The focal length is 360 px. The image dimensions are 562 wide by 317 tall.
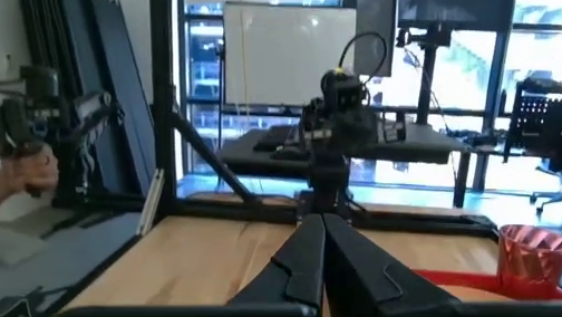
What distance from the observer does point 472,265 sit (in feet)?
2.138

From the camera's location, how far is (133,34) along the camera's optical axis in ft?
10.322

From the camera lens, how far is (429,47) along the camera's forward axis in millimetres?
1409

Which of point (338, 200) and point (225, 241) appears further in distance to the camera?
point (338, 200)

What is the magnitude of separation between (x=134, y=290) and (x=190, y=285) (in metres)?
0.082

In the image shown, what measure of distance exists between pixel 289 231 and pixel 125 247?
325mm

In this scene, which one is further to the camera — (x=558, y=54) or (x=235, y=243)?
(x=558, y=54)

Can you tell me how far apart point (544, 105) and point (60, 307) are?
2.553 m

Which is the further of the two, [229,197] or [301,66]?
[301,66]

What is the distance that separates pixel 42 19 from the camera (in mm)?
2546

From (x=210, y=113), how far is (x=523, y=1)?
3.205 meters

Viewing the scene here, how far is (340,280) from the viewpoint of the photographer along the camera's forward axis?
80mm

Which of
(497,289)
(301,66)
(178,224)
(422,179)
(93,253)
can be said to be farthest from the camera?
(422,179)

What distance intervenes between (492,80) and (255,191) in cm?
336.9

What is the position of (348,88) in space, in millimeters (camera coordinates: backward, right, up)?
(-612, 114, 117)

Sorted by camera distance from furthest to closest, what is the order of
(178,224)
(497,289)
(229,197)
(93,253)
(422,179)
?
(422,179) → (229,197) → (178,224) → (93,253) → (497,289)

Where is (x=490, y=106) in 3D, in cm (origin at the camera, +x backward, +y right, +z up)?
(-354.5, 208.6, 51.6)

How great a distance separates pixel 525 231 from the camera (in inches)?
20.81

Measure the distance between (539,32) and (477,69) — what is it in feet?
2.089

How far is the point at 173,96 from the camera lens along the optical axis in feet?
2.562

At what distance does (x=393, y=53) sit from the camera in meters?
1.039

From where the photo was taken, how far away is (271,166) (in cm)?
111.0

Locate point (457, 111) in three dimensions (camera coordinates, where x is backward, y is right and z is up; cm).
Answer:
(-360.1, 178.4, 47.7)
